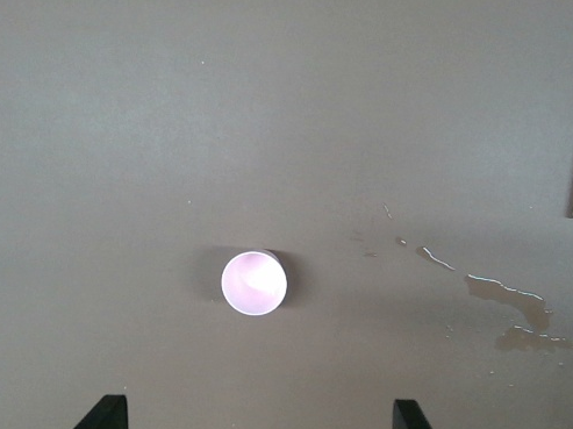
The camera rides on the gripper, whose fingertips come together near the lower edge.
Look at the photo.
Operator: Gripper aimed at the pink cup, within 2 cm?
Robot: no
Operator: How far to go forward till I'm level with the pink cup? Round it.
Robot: I'd say 43 cm.
